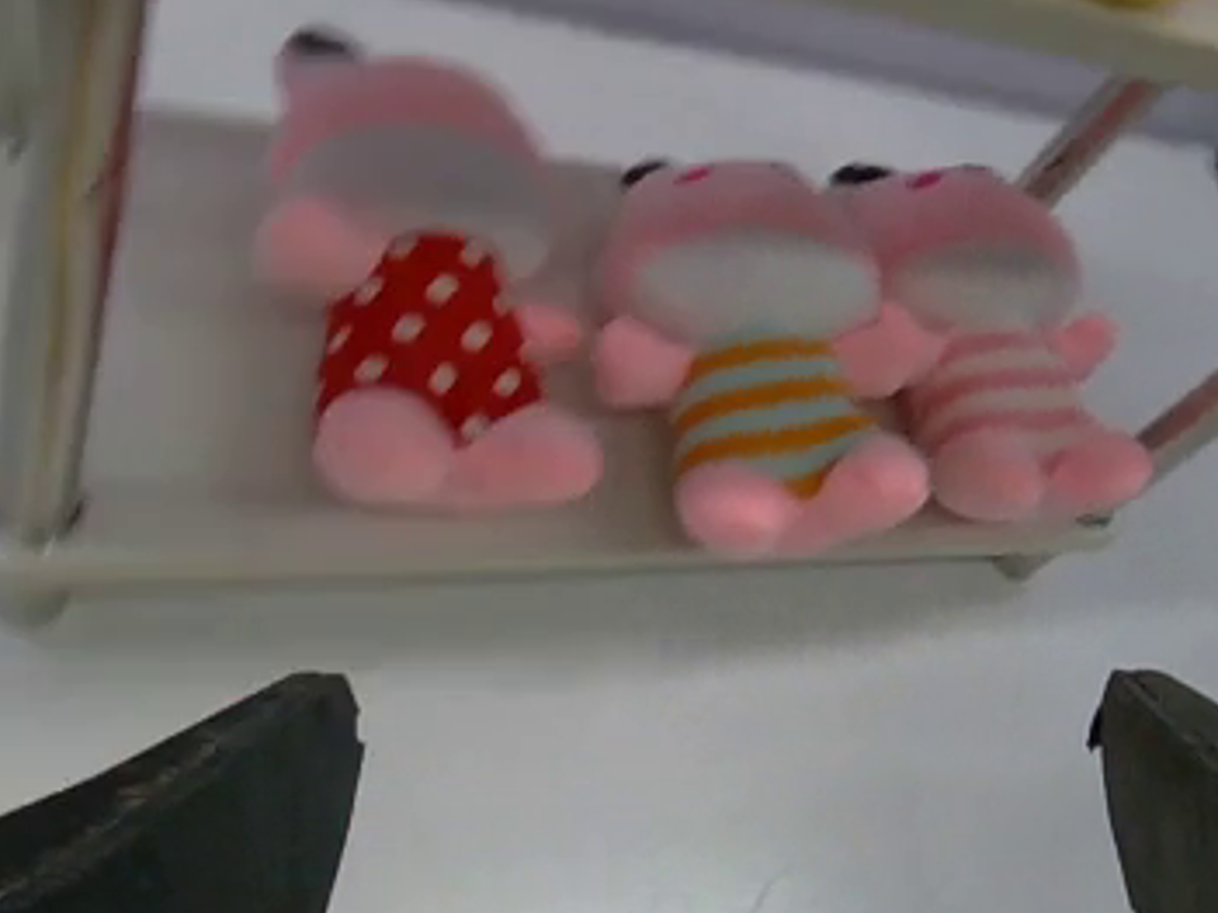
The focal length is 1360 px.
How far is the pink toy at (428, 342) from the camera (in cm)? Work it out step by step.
True span ≈ 16.0 cm
Edges: (365, 60), (467, 510)
Apparent span = √((467 - 365)² + (510 - 60)²) = 461 px
Depth = focal length × true span / apparent span = 1360 × 16.0 / 461 = 47.2 cm
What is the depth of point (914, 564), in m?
0.679
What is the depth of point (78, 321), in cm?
33.4
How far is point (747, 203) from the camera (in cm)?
51.7
